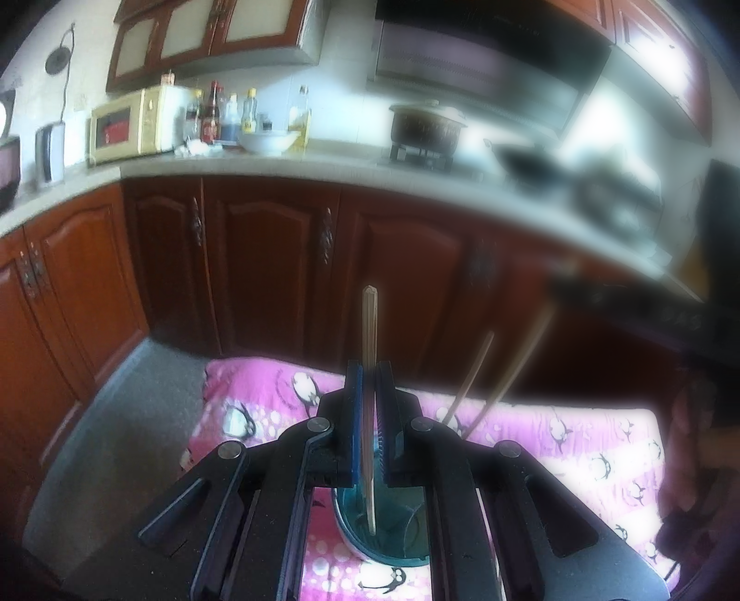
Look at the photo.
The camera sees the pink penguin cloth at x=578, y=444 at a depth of 32.5 centimeters.
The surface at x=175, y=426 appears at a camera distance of 75.2 centimeters.
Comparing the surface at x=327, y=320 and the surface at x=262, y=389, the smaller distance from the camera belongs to the surface at x=262, y=389.
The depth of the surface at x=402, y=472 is 6.6 centimeters.
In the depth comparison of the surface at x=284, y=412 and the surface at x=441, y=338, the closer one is the surface at x=284, y=412.
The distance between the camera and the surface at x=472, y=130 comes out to 97.1 centimeters.
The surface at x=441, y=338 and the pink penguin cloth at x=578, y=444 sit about 55.8 centimeters from each other.
